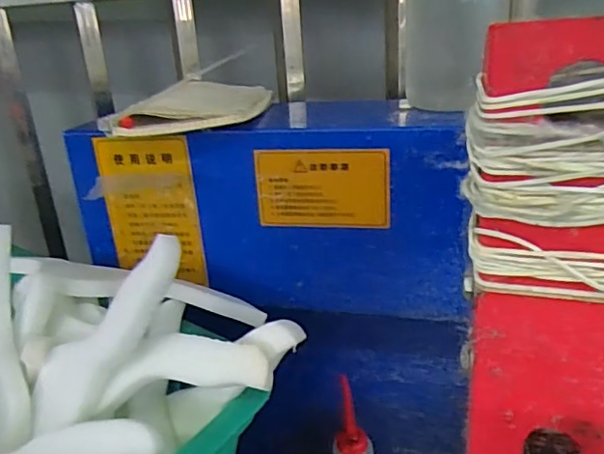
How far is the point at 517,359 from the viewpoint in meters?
0.210

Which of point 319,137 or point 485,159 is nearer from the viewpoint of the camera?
point 485,159

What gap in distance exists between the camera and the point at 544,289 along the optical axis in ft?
0.644

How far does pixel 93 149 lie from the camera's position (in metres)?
0.439

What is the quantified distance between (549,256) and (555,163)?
0.110ft

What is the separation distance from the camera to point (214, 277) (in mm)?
455

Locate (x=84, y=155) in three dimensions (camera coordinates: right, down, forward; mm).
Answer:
(-175, -58, 441)

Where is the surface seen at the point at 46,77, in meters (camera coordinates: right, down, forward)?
(-0.287, -0.167, 0.617)

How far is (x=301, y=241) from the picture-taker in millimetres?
427

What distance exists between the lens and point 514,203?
0.604 ft

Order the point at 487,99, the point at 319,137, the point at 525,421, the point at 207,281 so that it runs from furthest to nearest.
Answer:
the point at 207,281, the point at 319,137, the point at 525,421, the point at 487,99

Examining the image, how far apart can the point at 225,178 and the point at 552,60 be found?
28.4 cm

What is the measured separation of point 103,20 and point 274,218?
1.212 ft

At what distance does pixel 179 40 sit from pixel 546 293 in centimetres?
42.3

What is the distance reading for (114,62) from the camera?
0.643 meters

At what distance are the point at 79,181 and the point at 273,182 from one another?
0.165 m

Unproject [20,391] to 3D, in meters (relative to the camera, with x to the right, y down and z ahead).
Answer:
(-0.186, 0.109, 0.362)

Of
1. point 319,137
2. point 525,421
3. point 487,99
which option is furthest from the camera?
point 319,137

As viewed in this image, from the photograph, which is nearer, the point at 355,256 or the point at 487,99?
the point at 487,99

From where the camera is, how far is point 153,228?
0.454 meters

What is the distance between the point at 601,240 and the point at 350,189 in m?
0.226

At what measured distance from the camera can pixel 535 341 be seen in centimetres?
20.6

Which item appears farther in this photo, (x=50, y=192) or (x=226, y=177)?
(x=50, y=192)
